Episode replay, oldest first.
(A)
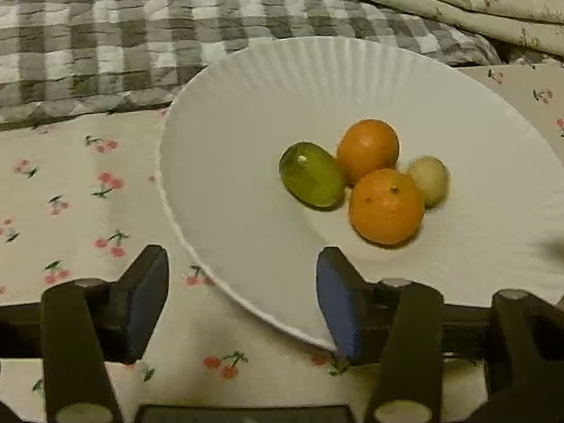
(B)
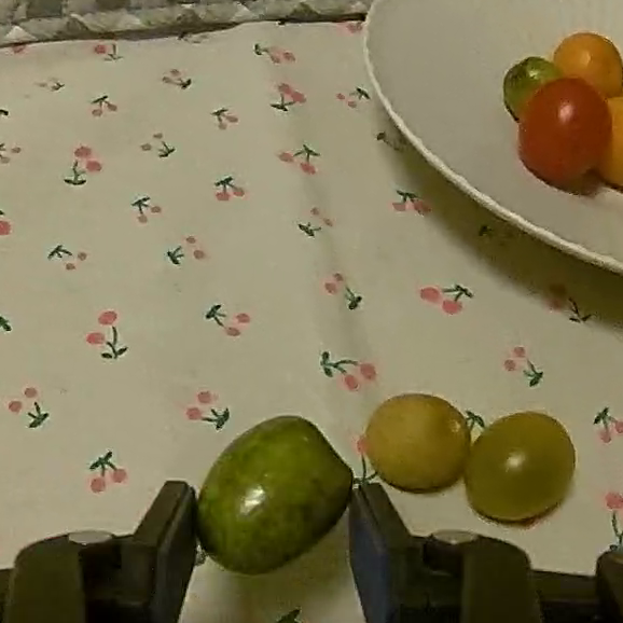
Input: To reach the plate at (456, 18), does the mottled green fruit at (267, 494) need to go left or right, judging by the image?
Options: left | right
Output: right
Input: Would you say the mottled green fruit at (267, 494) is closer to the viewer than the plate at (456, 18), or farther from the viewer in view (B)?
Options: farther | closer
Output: closer
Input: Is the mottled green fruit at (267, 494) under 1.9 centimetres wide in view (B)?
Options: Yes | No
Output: No
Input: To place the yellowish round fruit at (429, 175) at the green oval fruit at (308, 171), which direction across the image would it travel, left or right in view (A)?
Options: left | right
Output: left
